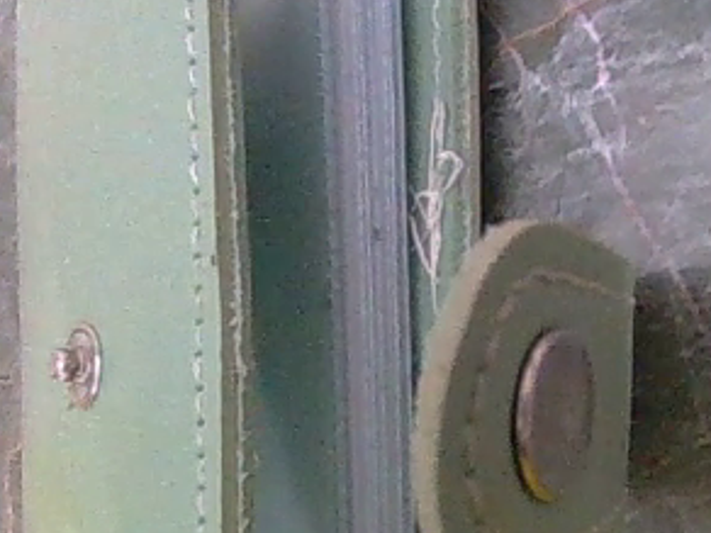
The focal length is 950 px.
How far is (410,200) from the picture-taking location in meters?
0.10

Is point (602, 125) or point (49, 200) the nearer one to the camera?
point (602, 125)

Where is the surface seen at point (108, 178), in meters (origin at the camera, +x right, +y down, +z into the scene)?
(-0.026, -0.009, 0.107)

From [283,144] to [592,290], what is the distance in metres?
0.05

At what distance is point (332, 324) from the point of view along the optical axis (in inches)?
4.04

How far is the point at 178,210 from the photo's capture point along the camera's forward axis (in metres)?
0.09

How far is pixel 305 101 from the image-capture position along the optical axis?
0.11 m

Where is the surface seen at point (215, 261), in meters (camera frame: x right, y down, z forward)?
(-0.012, 0.000, 0.088)

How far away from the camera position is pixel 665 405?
0.273 feet

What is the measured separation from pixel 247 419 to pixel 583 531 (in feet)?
0.11

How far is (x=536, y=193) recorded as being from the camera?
95 millimetres

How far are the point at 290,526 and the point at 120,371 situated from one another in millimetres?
24

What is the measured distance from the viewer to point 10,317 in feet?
0.64

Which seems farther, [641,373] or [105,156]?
[105,156]

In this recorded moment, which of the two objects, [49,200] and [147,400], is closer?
[147,400]

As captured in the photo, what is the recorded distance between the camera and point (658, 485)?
8.4 centimetres

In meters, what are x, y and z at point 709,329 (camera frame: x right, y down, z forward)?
(0.031, 0.006, 0.080)

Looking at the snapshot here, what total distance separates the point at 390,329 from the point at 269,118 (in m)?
0.03

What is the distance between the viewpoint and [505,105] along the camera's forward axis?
99 millimetres
